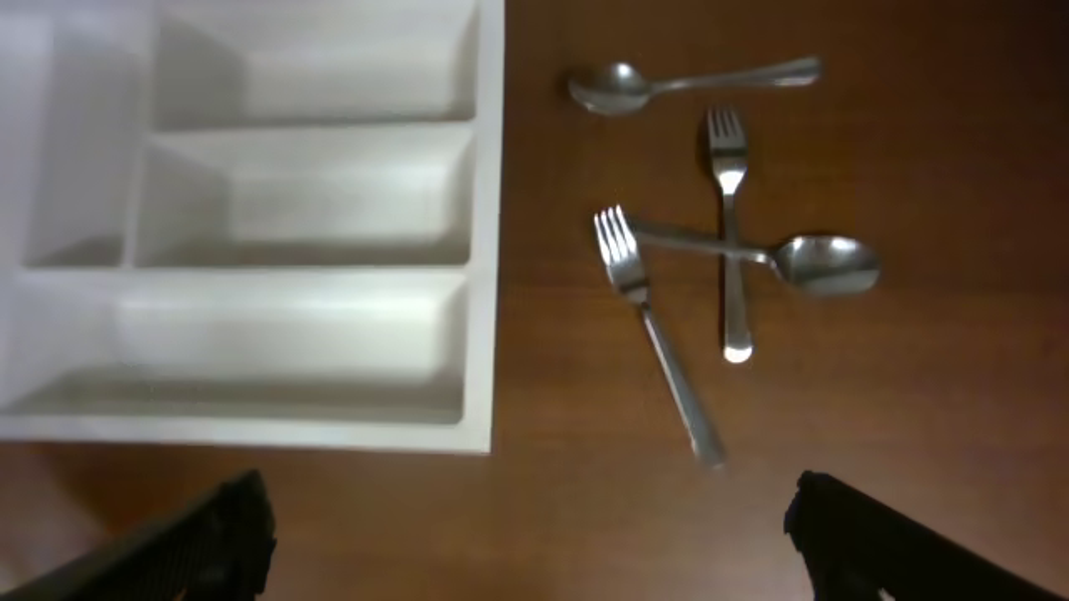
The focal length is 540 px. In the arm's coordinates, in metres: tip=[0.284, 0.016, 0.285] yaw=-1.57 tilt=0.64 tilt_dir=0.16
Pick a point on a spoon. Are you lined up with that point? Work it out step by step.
Spoon: at (610, 89)
Spot straight below the gripper: (579, 432)
Error right in the picture ≈ 0.027 m
Error up in the picture ≈ 0.255 m
Picture right, in the arm's axes = (cos(yaw), sin(yaw)) = (cos(-1.57), sin(-1.57)) = (0.001, -1.000)
Picture up, in the arm's axes = (-sin(yaw), cos(yaw)) = (1.000, 0.001)
Move = error right × picture right + error up × picture up = 0.027 × (0.001, -1.000) + 0.255 × (1.000, 0.001) = (0.255, -0.027) m
Target = tip + move = (0.284, 0.016) + (0.255, -0.027) = (0.539, -0.011) m
Distance to move = √(0.255² + (-0.027)²) = 0.256 m
Lined up (within 0.02 m)? 0.256 ≥ 0.02, so no
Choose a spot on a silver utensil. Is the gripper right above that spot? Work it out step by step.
Silver utensil: at (618, 244)
Spot straight below the gripper: (579, 432)
Error right in the picture ≈ 0.030 m
Error up in the picture ≈ 0.134 m
Picture right, in the arm's axes = (cos(yaw), sin(yaw)) = (cos(-1.57), sin(-1.57)) = (0.001, -1.000)
Picture up, in the arm's axes = (-sin(yaw), cos(yaw)) = (1.000, 0.001)
Move = error right × picture right + error up × picture up = 0.030 × (0.001, -1.000) + 0.134 × (1.000, 0.001) = (0.134, -0.030) m
Target = tip + move = (0.284, 0.016) + (0.134, -0.030) = (0.418, -0.014) m
Distance to move = √(0.134² + (-0.030)²) = 0.137 m
Lined up (within 0.02 m)? 0.137 ≥ 0.02, so no
